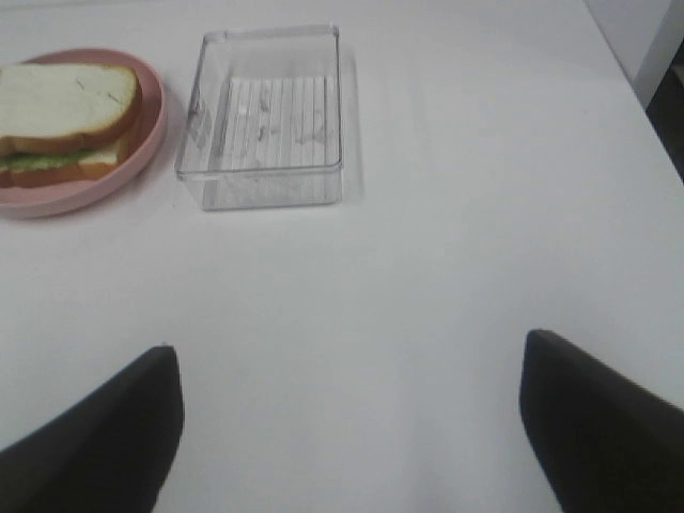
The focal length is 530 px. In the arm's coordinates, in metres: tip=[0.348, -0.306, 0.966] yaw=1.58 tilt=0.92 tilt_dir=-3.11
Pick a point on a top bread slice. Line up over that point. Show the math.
Top bread slice: pixel (60, 109)
Going straight down, the gripper lands at: (345, 498)
Gap right in the picture ~ -0.240 m
Gap up in the picture ~ 0.303 m
Picture right, in the arm's axes = (cos(yaw), sin(yaw)) = (cos(1.58), sin(1.58)) = (-0.009, 1.000)
Picture up, in the arm's axes = (-sin(yaw), cos(yaw)) = (-1.000, -0.009)
Move = gap right * picture right + gap up * picture up = -0.240 * (-0.009, 1.000) + 0.303 * (-1.000, -0.009) = (-0.301, -0.243) m
Goal = tip + move = (0.348, -0.306) + (-0.301, -0.243) = (0.047, -0.549) m
Distance to move = sqrt((-0.301)**2 + (-0.243)**2) = 0.387 m
Lined up before moving (within 0.02 m)? 0.387 >= 0.02, so no
